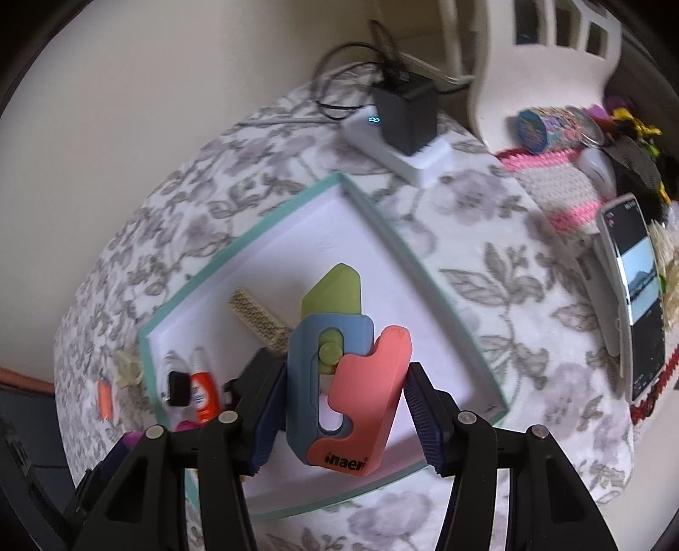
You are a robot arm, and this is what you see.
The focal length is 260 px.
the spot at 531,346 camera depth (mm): 159
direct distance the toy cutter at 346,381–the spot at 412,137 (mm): 185
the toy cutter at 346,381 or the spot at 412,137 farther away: spot at 412,137
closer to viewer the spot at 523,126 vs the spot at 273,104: spot at 523,126
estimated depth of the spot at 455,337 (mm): 174
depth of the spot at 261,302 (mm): 232
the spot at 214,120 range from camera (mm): 352
